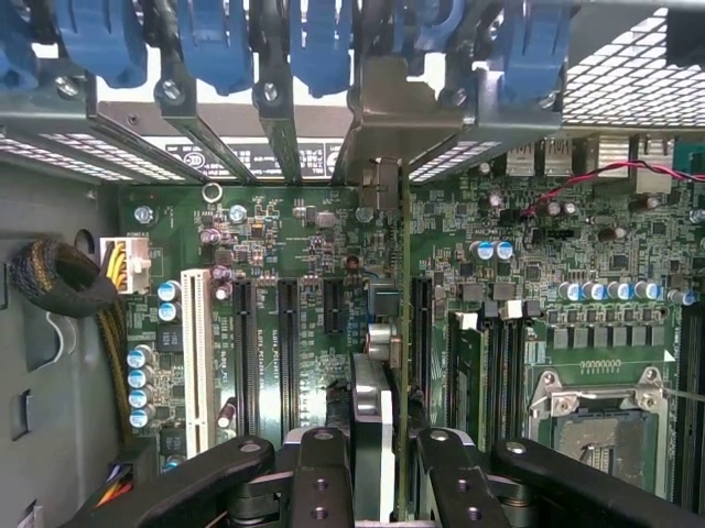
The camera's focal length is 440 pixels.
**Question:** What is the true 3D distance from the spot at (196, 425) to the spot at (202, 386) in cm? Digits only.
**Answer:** 1.7

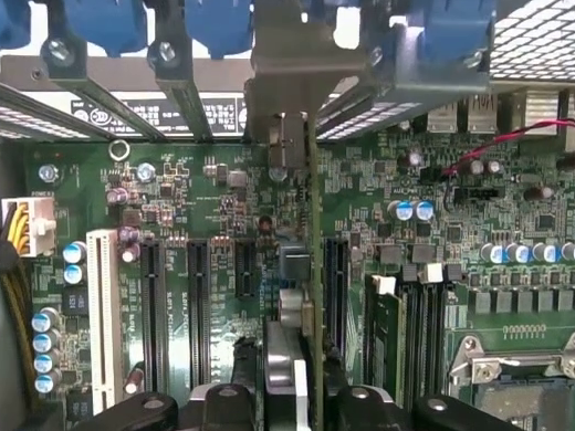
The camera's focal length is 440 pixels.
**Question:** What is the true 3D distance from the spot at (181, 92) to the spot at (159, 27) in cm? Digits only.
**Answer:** 1.7

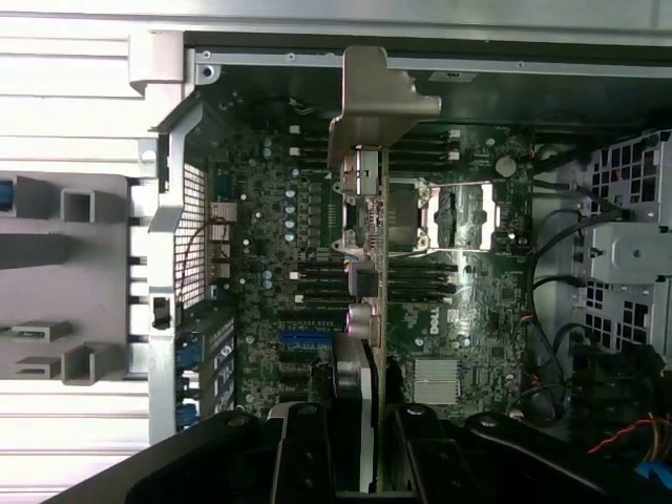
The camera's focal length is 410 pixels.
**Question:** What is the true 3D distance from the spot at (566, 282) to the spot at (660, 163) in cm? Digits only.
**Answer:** 13.9

